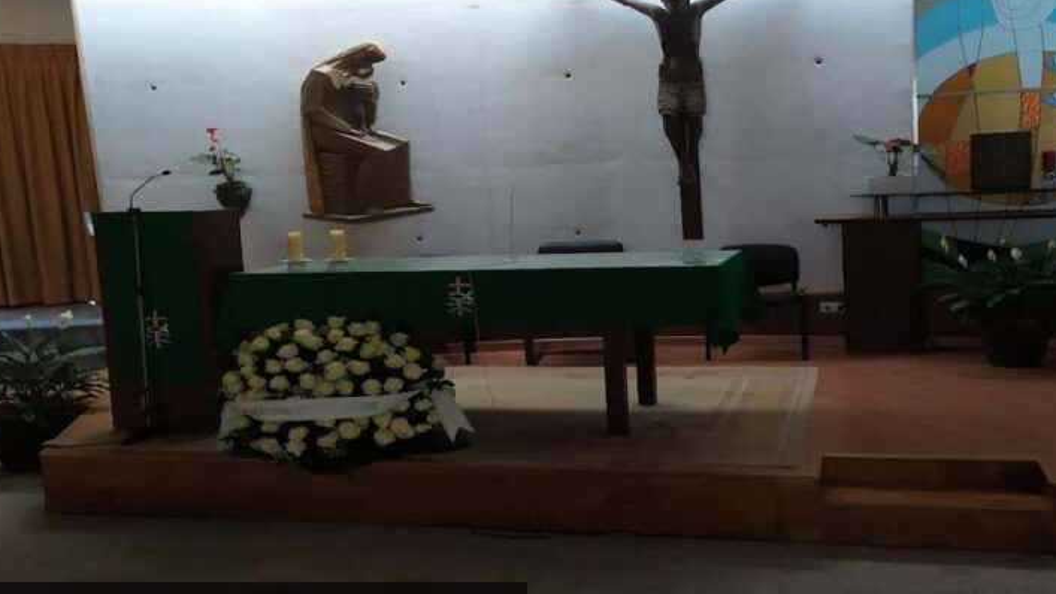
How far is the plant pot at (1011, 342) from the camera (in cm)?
477.0
